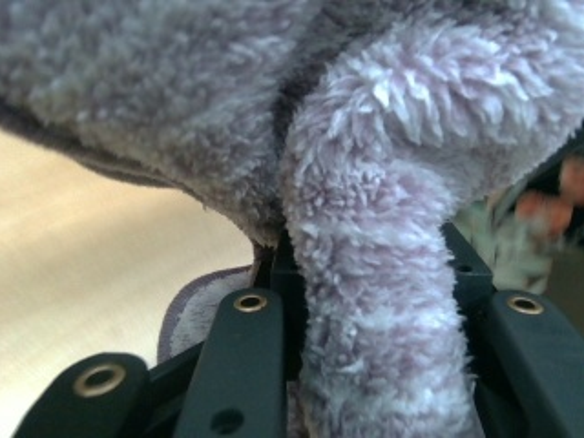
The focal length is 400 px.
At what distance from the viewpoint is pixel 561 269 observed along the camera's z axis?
5.30 inches

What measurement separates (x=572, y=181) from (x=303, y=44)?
0.326ft

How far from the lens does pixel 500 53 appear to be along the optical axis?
0.057 meters

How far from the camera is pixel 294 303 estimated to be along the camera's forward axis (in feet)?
0.264

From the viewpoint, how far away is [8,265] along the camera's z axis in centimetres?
16.9

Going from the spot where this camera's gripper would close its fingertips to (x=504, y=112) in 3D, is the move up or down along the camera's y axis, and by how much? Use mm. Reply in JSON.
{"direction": "up", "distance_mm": 23}

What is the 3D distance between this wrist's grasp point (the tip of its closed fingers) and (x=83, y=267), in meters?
0.123

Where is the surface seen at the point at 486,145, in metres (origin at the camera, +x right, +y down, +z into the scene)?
(0.032, -0.012, 0.062)

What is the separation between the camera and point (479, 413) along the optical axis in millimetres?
65

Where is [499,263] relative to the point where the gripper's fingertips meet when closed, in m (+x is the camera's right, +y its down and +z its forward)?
(0.054, 0.009, 0.024)

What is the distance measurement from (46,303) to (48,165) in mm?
84

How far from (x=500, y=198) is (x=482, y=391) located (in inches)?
2.89

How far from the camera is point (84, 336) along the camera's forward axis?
0.498 ft

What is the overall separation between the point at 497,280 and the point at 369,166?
101 mm

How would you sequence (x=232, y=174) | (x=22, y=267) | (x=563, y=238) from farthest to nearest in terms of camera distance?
(x=22, y=267), (x=563, y=238), (x=232, y=174)

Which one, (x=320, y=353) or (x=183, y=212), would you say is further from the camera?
(x=183, y=212)

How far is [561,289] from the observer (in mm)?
141

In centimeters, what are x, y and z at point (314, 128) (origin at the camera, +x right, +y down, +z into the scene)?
(0.4, -1.5, 6.5)

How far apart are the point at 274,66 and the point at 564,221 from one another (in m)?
0.112

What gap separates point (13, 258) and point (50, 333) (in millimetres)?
42

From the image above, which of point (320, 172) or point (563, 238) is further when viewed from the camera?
point (563, 238)

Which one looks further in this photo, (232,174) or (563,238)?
(563,238)

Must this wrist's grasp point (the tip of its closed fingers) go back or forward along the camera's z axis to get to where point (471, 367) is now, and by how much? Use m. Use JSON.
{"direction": "back", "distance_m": 0.041}

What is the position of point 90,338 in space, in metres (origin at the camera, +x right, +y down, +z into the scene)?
(-0.074, 0.044, 0.152)

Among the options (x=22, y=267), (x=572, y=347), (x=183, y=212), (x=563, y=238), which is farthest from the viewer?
(x=183, y=212)

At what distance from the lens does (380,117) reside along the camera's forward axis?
0.203 feet

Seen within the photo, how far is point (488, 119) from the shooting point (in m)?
0.058
